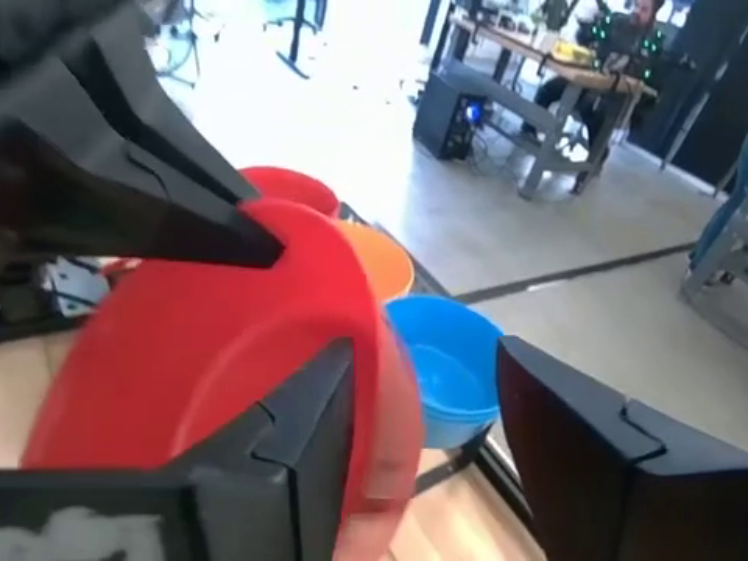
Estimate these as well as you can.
lateral delta fingertips to the blue bowl at (448, 335)
A) 3.9 centimeters left
B) 3.9 centimeters right

B) 3.9 centimeters right

Question for the scene: gripper goes 20 centimeters ahead in its facing direction — is the blue bowl at (448, 335) still beyond it?
A) No
B) Yes

B) Yes

